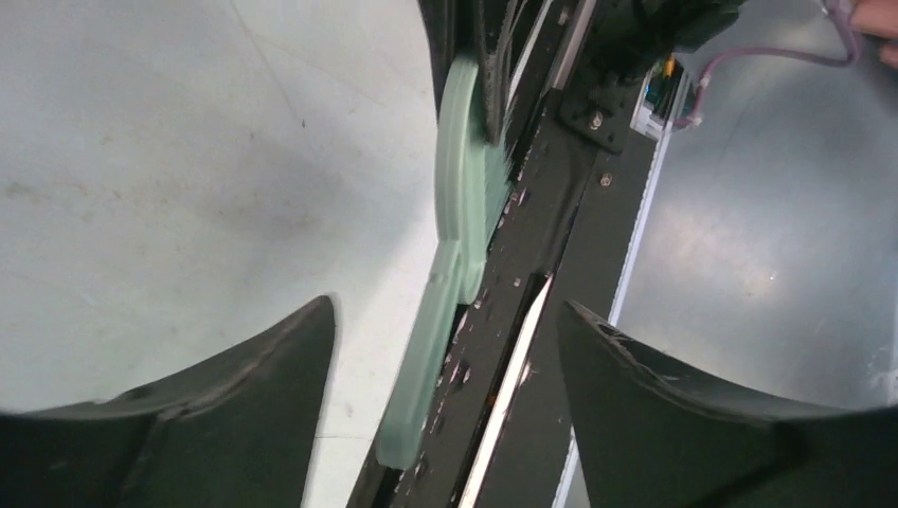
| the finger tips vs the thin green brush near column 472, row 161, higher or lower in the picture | lower |
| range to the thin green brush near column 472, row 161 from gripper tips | 2.2 inches |
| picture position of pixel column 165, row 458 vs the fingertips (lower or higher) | lower |
